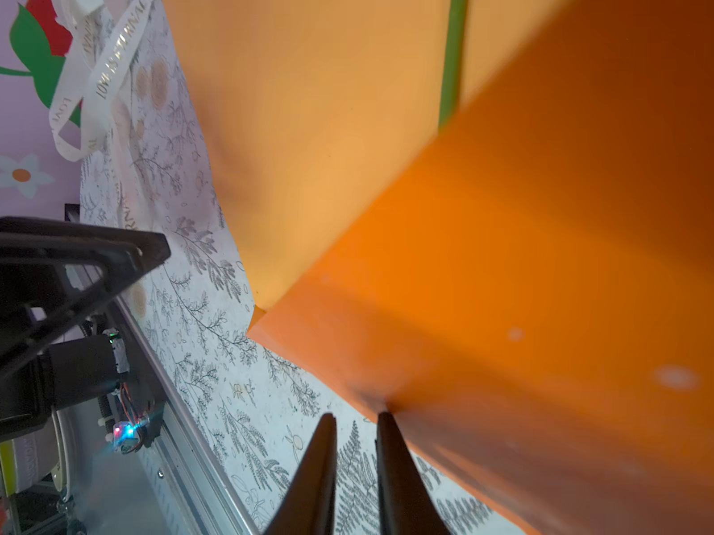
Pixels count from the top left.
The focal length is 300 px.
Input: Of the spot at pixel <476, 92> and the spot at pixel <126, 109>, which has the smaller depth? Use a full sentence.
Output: Between the spot at pixel <476, 92> and the spot at pixel <126, 109>, the one that comes first in depth is the spot at pixel <476, 92>.
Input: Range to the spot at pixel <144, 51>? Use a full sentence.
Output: The camera depth at the spot at pixel <144, 51> is 10.7 inches.
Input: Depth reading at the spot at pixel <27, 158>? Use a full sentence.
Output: The camera depth at the spot at pixel <27, 158> is 17.2 inches.
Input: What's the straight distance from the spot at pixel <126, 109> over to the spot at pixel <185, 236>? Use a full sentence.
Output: From the spot at pixel <126, 109> to the spot at pixel <185, 236> it is 6.7 inches.
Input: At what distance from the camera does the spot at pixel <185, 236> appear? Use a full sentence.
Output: The range from the camera to the spot at pixel <185, 236> is 9.8 inches.
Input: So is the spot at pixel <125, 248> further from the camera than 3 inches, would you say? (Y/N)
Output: Y.
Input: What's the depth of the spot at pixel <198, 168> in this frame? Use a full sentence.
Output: The distance from the camera to the spot at pixel <198, 168> comes out to 8.9 inches.
